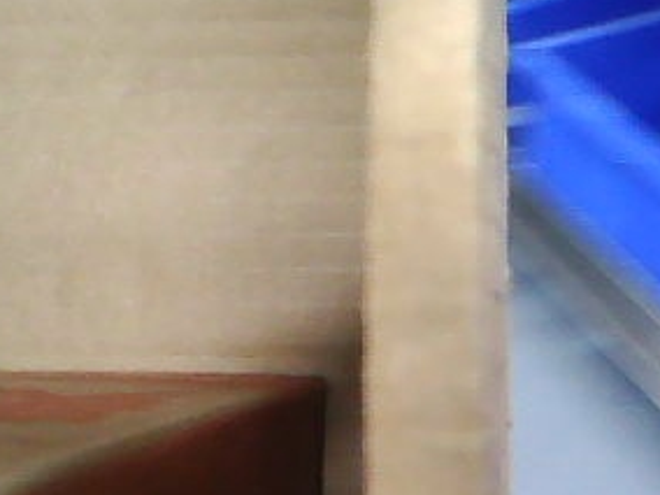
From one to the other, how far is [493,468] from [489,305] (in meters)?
0.012

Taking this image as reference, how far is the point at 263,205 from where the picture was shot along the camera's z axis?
0.278m

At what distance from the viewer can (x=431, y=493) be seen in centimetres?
7.9

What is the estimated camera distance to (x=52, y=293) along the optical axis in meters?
0.272

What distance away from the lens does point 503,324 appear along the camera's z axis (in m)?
0.088

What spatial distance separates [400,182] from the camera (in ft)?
0.277

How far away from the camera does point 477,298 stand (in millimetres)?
81

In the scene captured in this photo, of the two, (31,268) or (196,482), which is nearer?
(196,482)

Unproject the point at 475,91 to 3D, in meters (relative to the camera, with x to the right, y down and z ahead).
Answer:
(0.011, -0.012, 0.085)

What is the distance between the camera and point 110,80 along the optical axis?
26.9cm

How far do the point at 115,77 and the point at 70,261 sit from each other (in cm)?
4.4

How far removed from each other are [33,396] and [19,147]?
0.499ft

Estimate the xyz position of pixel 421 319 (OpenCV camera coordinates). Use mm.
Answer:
(6, 5, 81)

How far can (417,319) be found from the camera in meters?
0.081

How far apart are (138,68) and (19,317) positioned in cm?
6.2

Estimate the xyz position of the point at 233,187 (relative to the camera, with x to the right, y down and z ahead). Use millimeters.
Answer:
(-23, -14, 279)

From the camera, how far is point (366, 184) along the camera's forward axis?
280mm

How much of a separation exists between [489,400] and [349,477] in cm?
19.9

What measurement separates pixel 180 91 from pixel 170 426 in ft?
0.588

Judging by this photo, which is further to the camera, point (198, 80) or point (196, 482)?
point (198, 80)
